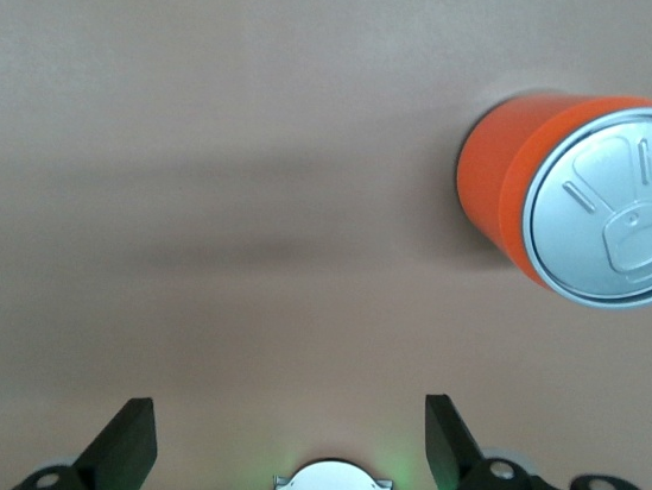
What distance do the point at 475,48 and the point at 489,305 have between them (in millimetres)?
322

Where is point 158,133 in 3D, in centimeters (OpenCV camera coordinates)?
(-20.8, -13.8, 56.4)

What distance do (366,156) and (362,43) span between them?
12.9cm

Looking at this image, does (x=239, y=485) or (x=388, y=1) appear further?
(x=239, y=485)

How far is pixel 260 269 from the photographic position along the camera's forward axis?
2.023 ft

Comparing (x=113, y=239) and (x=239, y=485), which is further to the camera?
(x=239, y=485)

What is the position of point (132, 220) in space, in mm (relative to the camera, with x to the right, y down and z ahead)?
(-257, -32, 604)

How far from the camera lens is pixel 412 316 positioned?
62.7 centimetres

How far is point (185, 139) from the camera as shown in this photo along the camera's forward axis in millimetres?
565

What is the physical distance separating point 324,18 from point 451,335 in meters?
0.435

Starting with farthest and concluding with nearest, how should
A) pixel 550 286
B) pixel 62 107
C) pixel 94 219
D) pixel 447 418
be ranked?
pixel 94 219
pixel 62 107
pixel 550 286
pixel 447 418

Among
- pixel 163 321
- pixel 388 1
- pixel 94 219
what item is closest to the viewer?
pixel 388 1

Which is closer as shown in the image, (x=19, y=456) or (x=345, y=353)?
(x=345, y=353)

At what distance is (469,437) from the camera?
4.87 inches

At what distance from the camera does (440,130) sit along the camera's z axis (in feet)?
1.786

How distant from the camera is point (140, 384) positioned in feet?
2.269

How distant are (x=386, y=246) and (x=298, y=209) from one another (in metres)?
0.123

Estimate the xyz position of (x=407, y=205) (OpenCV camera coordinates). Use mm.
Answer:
(103, -50, 577)

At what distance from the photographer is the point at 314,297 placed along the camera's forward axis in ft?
2.055

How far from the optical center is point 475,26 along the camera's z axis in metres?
0.505

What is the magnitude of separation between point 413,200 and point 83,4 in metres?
0.453

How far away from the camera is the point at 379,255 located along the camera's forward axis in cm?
60.0

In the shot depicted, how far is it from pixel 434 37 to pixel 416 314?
13.64 inches
